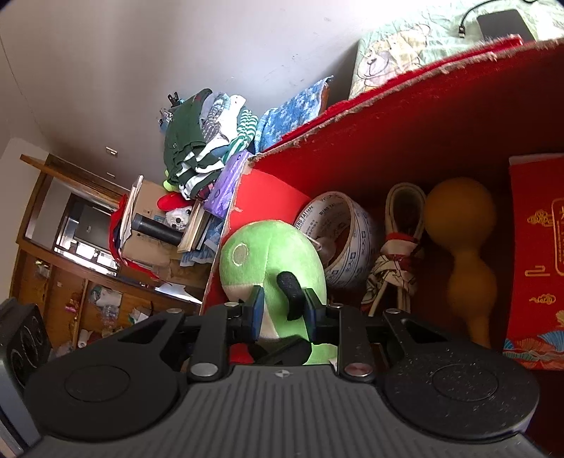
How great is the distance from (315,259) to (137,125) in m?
1.216

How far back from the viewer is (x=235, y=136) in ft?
2.006

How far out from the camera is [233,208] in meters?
0.230

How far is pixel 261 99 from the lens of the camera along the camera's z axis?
74.1cm

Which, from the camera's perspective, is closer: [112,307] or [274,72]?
[274,72]

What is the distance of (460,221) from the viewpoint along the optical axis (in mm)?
146

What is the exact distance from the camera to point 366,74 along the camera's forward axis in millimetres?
372

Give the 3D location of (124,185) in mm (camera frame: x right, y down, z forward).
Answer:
(-1461, -393, 2065)

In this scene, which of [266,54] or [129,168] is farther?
[129,168]

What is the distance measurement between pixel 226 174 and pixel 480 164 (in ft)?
1.622

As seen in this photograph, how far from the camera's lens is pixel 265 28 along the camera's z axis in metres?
0.483

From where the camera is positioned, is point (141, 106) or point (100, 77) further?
point (141, 106)

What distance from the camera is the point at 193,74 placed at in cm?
67.5

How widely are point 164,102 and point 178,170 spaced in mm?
400

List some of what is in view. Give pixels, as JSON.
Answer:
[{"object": "dark wooden cabinet", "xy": [46, 268]}]

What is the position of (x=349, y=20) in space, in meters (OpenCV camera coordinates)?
(0.137, -0.436, 0.411)

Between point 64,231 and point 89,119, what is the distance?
3360 mm

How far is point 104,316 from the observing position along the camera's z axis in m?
1.963
